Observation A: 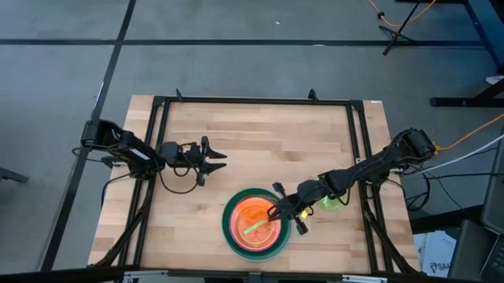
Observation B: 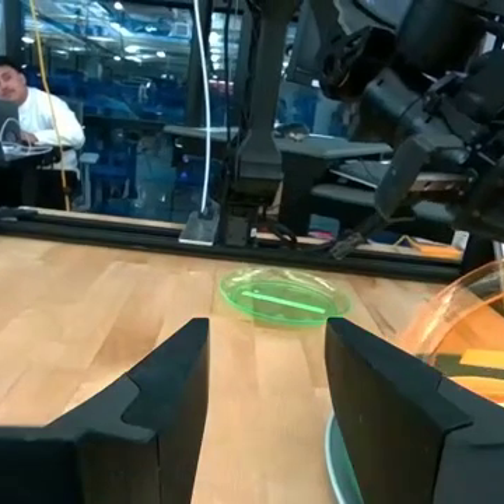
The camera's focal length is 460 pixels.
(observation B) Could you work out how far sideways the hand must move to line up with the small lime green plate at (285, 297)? Maybe 6.4 centimeters right.
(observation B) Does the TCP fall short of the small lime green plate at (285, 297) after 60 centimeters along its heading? no
